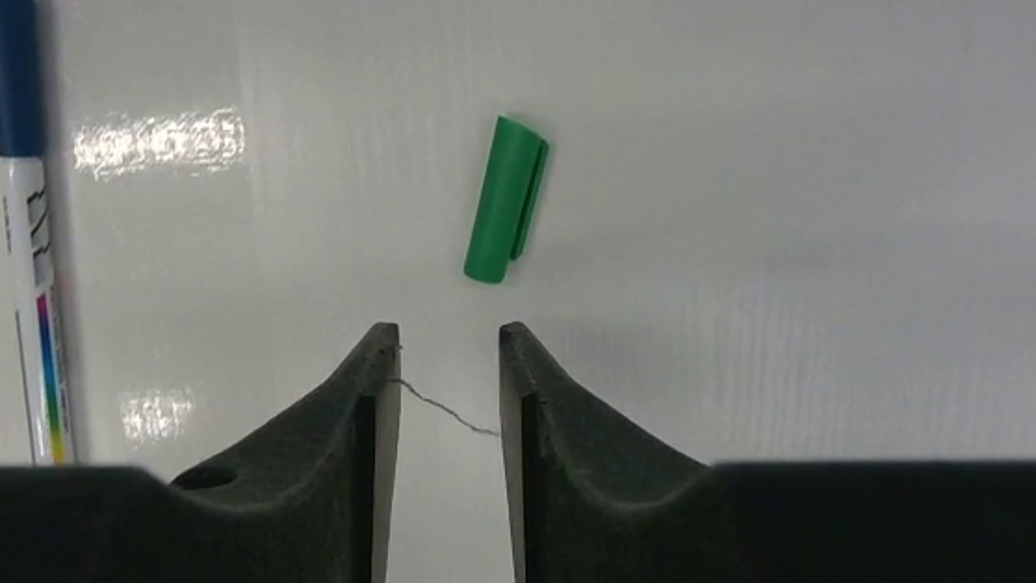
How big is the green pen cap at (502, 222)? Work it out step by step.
Physical span: about 4.0 cm
Edge pixels: (489, 283), (524, 127)
Apparent span = sqrt((524 - 489)^2 + (283 - 127)^2) = 160 px
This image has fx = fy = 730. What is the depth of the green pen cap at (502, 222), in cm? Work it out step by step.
Depth = focal length * physical span / apparent span = 730 * 4.0 / 160 = 18.2 cm
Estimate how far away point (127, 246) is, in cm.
19.9
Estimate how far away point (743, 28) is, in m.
0.178
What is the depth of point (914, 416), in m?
0.199
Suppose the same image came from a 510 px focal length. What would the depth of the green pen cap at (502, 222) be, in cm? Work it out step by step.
Depth = focal length * physical span / apparent span = 510 * 4.0 / 160 = 12.8 cm
